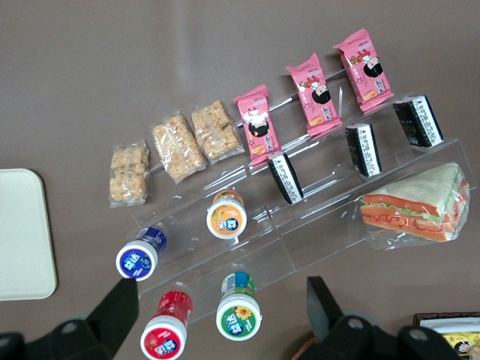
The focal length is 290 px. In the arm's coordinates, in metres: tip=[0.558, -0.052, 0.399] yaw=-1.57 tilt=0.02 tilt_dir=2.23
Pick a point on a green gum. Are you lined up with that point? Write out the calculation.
Green gum: pixel (240, 313)
Where the gripper would land: (241, 179)
Error right in the picture ≈ 0.000 m
Error up in the picture ≈ -0.134 m
Picture right, in the arm's axes = (cos(yaw), sin(yaw)) = (cos(-1.57), sin(-1.57)) = (0.001, -1.000)
Picture up, in the arm's axes = (-sin(yaw), cos(yaw)) = (1.000, 0.001)
Move = error right × picture right + error up × picture up = 0.000 × (0.001, -1.000) + (-0.134) × (1.000, 0.001) = (-0.134, 0.000) m
New position = tip + move = (0.558, -0.052) + (-0.134, 0.000) = (0.424, -0.052) m
Distance to move = √((-0.134)² + 0.000²) = 0.134 m
Lined up (within 0.02 m)? 0.134 ≥ 0.02, so no
